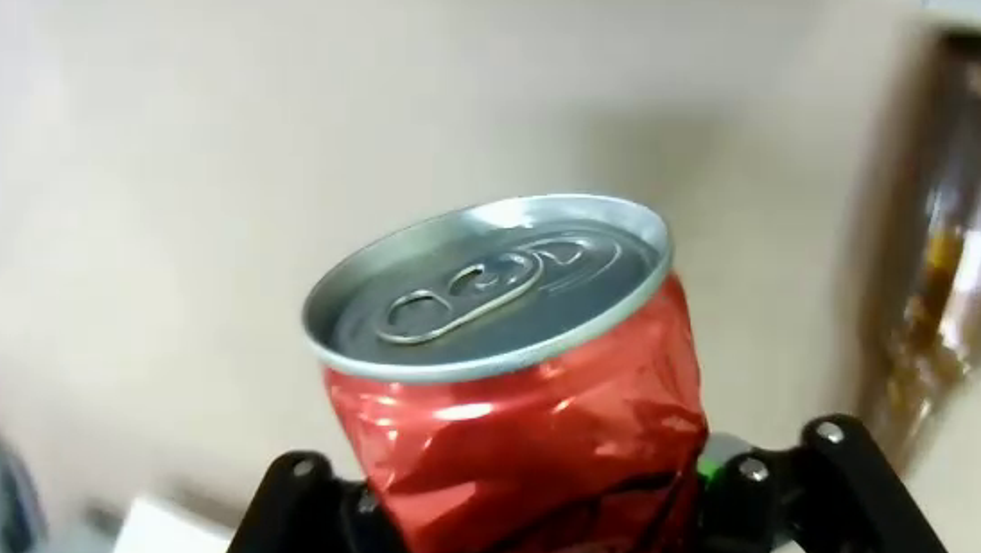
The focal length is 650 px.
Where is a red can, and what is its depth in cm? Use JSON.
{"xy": [504, 345], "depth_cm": 9.3}
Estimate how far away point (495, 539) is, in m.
0.10
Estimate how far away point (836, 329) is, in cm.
23.1
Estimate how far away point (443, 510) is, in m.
0.10
